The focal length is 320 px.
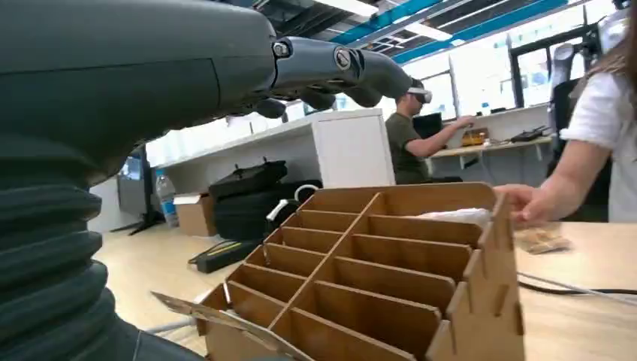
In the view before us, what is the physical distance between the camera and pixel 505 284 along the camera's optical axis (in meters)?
0.207

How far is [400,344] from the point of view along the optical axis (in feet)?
0.575

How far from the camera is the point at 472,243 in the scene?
0.199 meters

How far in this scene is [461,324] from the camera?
0.524 ft

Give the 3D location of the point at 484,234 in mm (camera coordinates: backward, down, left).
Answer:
(-185, 30, -93)

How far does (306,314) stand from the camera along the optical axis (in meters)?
0.198

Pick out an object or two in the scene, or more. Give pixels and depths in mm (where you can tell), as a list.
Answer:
- card holder (375, 270)
- white card (451, 215): 224 mm

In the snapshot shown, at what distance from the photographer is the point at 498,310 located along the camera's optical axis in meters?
0.197

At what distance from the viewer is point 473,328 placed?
170 mm

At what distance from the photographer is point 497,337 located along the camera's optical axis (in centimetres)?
19.6
